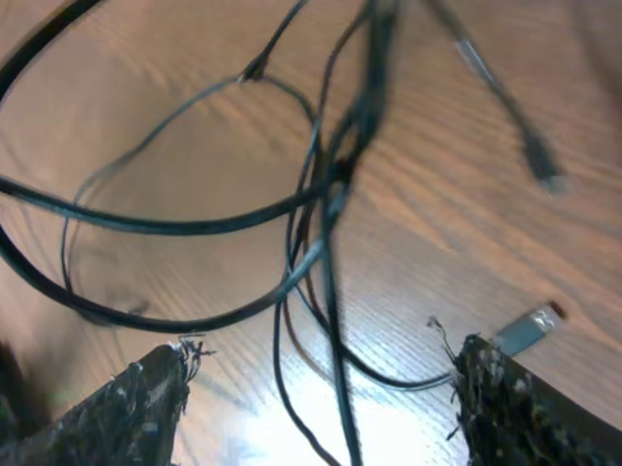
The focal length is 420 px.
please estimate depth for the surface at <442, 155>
About 28.9 cm.
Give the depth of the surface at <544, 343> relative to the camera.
About 24.0 cm.
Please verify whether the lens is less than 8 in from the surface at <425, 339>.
No.
